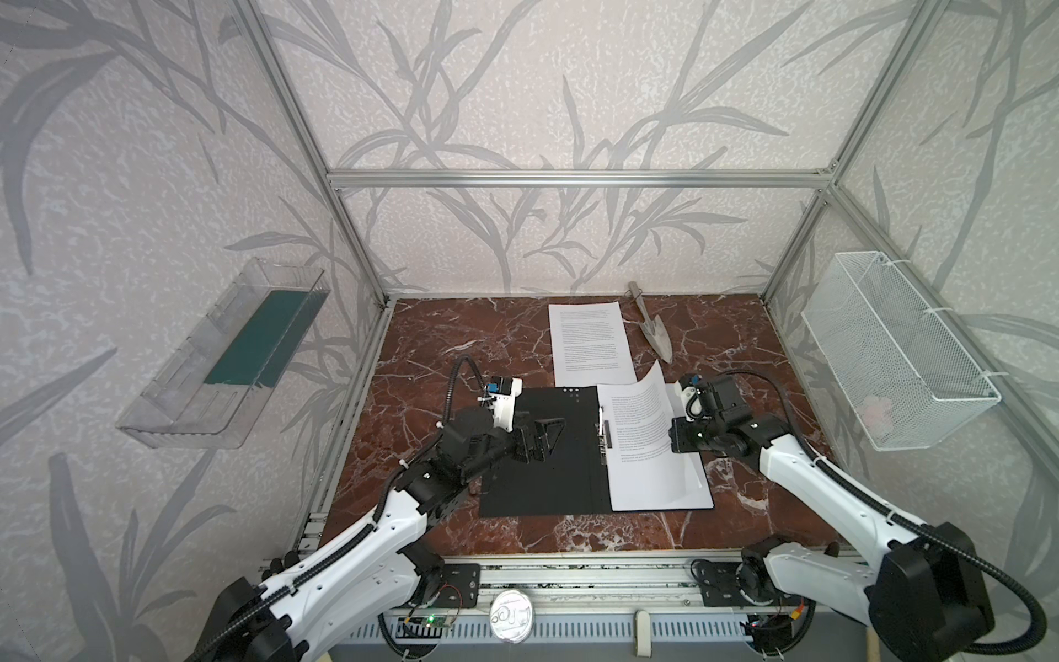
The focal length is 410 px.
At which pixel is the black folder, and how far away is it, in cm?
(572, 477), 88.3 cm
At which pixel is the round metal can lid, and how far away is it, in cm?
(511, 614), 68.1 cm
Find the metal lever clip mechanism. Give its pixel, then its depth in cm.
(604, 439), 92.8 cm
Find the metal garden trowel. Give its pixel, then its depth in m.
(651, 326), 1.161 m
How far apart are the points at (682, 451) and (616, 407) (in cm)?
25.4
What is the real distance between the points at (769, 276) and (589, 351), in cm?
61.0
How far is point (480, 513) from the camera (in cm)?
84.6
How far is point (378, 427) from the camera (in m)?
0.968
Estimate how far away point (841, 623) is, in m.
0.712
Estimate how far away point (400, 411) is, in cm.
99.0
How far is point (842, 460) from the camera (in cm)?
96.9
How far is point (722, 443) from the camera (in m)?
0.636
